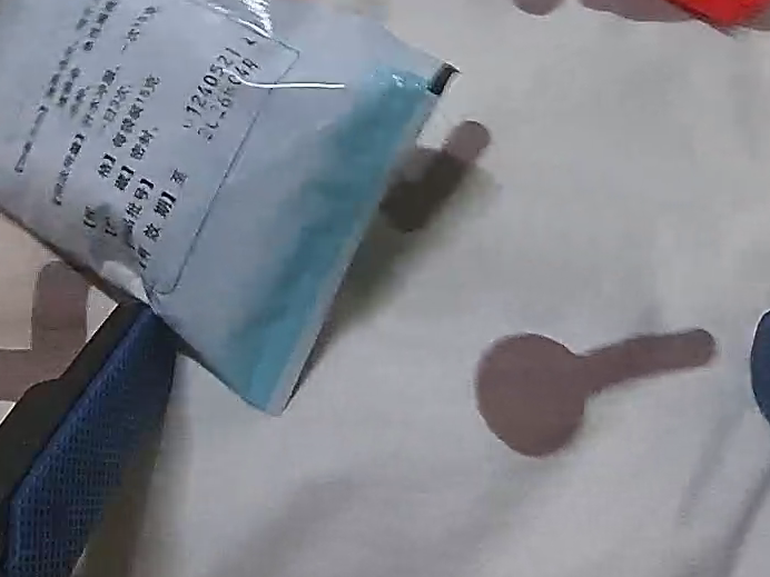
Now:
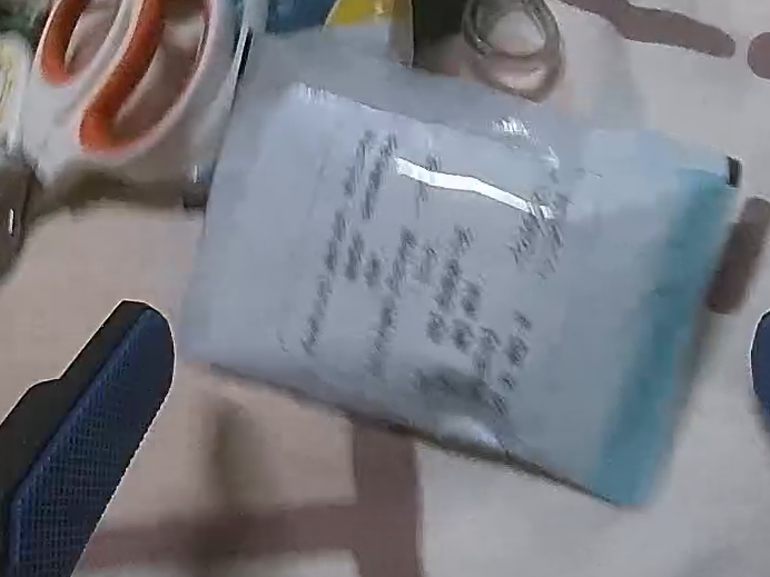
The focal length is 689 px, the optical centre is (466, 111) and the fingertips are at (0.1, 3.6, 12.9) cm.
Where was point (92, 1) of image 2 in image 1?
out of view
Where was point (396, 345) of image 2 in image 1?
[75, 176]
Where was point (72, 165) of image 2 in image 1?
out of view
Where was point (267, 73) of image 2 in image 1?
out of view
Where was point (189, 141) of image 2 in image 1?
out of view
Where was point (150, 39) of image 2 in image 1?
out of view
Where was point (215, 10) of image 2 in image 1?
out of view
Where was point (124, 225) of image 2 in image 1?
out of view
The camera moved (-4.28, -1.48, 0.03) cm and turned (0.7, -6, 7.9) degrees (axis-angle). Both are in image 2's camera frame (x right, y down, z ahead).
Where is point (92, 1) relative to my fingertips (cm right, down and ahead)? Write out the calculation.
Same point in image 1: out of view, so can't triangulate
Estimated depth ~ 15.8 cm
Right of the camera ~ -9.7 cm
Down from the camera ~ -2.8 cm
From the fingertips = (right, down, depth) - fingertips = (-9.7, -2.8, 15.8) - (0.1, 3.6, 12.9) = (-9.8, -6.4, 2.9) cm
Between the fingers? no
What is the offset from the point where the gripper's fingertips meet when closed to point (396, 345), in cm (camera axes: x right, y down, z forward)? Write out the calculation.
Same point in image 1: (75, 176)
Lens distortion: too large to triangulate
Estimated depth ~ 11.2 cm
Right of the camera ~ -1.2 cm
Down from the camera ~ 4.0 cm
From the fingertips = (right, down, depth) - fingertips = (-1.2, 4.0, 11.2) - (0.1, 3.6, 12.9) = (-1.3, 0.4, -1.7) cm
Between the fingers? yes
